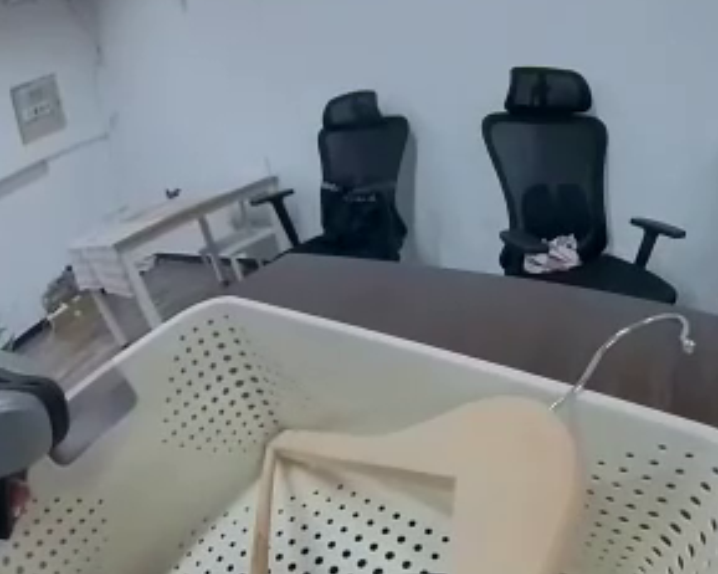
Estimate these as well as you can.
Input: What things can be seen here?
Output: I can see a basket, a wooden hanger with a metal hook, a dark table, two black office chairs, a light-coloured table and a panel on the wall.
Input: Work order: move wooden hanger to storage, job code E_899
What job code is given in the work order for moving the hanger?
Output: The job code is E_899.
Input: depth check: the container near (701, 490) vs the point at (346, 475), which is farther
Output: The point at (346, 475).
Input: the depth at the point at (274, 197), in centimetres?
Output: 191.0 cm.
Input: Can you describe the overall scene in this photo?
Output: A pale plastic basket with a perforated pattern sits in front of the camera with a light wooden hanger in it. Behind it is a dark tabletop, with two black mesh office chairs on the far side. A light-coloured bench or table stands to the left against plain pale walls.
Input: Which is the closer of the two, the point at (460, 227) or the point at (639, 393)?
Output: The point at (639, 393).
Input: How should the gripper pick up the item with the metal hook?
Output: Grip its wooden neck just below the hook.
